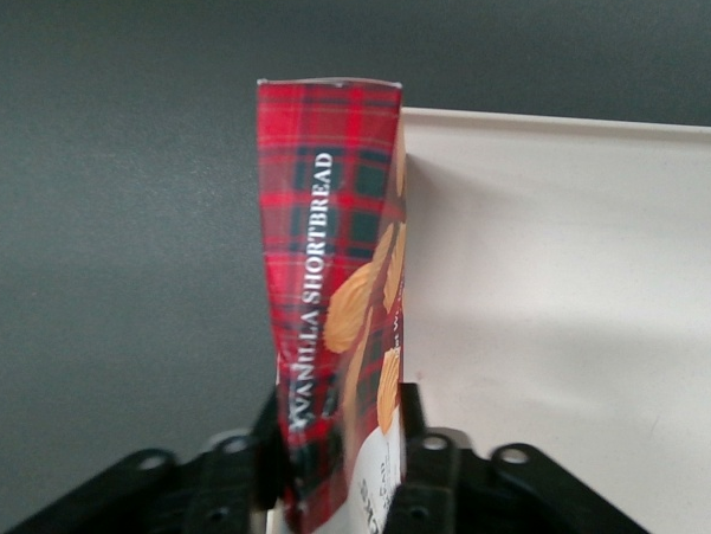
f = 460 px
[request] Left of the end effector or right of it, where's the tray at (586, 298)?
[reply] Right
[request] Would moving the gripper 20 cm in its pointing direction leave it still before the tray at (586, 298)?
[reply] No
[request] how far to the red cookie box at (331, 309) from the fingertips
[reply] About 6.5 cm
